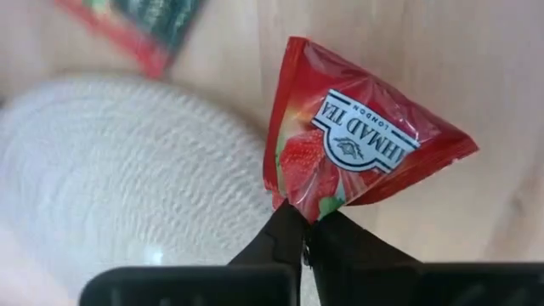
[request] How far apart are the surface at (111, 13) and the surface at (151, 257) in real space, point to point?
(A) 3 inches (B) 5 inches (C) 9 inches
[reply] B
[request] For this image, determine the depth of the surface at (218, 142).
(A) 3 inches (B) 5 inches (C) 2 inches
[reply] B
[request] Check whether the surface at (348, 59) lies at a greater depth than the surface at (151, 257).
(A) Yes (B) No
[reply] B
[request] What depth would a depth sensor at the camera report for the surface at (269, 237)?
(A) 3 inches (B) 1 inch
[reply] A
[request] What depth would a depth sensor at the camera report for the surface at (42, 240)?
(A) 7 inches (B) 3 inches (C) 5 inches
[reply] A
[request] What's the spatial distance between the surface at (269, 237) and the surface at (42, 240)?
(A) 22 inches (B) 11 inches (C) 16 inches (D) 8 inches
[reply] D
